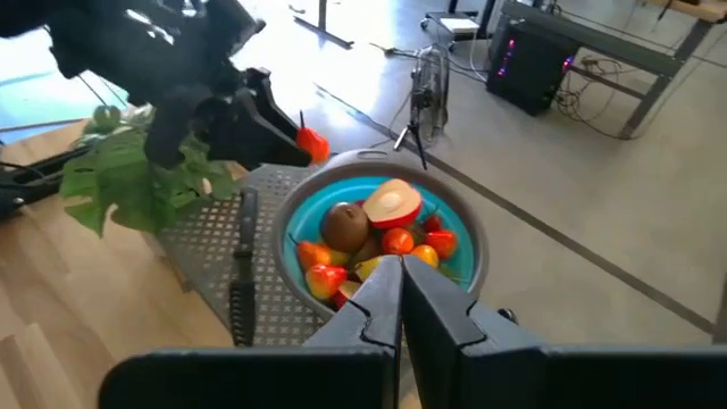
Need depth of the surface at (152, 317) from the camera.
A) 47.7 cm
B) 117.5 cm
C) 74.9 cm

A

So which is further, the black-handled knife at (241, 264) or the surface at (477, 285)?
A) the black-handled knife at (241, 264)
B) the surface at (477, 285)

A

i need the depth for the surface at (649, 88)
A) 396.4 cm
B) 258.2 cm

B

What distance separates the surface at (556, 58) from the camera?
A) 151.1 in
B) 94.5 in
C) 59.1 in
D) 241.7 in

B

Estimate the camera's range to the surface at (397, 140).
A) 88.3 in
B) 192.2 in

A

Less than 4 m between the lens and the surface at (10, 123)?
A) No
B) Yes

B

